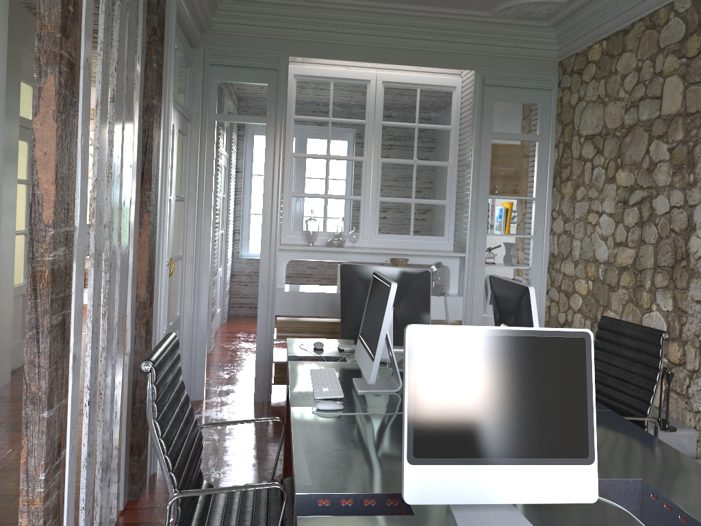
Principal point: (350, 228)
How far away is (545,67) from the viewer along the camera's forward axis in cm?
487

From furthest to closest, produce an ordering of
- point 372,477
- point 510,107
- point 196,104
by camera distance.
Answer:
point 510,107
point 196,104
point 372,477

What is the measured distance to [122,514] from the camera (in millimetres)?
2880

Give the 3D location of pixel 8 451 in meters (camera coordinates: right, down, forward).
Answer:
(-1.99, 1.30, 3.53)

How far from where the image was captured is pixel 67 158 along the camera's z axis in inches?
71.0

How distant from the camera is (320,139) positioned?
5.04 meters

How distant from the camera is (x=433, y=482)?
143 centimetres

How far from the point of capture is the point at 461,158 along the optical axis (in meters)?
5.07

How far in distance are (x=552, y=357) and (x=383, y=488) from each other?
59 cm

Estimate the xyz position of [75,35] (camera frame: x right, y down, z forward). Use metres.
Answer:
(-0.83, -0.58, 1.83)

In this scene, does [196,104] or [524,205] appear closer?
[196,104]

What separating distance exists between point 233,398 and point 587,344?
3.68 m

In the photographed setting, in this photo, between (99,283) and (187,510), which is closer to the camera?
(187,510)

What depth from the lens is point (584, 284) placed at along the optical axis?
14.1ft

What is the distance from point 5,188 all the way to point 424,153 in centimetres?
332

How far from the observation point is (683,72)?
3351 mm

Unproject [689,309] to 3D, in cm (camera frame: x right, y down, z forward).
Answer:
(179, 42, 321)

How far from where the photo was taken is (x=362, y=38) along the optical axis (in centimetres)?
462

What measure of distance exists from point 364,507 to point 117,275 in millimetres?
1545

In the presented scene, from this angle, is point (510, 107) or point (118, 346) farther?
point (510, 107)

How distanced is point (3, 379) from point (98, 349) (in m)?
3.04

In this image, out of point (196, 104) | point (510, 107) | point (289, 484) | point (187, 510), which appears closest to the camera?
point (187, 510)

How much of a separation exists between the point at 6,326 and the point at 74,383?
319 centimetres
